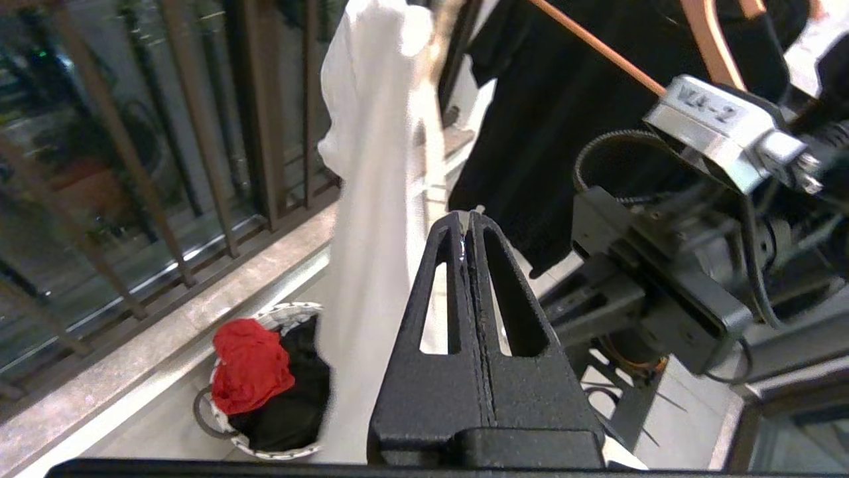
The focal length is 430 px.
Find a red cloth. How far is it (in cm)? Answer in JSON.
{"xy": [255, 377], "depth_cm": 96.9}
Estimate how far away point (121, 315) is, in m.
0.98
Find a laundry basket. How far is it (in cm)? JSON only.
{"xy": [290, 314], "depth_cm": 109.4}
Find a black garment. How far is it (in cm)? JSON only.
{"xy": [281, 425], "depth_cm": 95.8}
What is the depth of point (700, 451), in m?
1.48
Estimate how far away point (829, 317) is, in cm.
142.8
